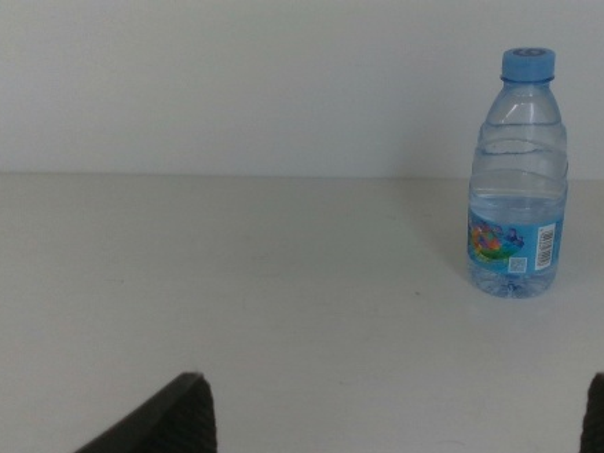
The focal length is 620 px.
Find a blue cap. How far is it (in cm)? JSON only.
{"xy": [527, 62], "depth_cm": 37.4}
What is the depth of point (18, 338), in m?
0.423
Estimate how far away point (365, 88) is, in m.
0.616
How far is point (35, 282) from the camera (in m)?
0.482
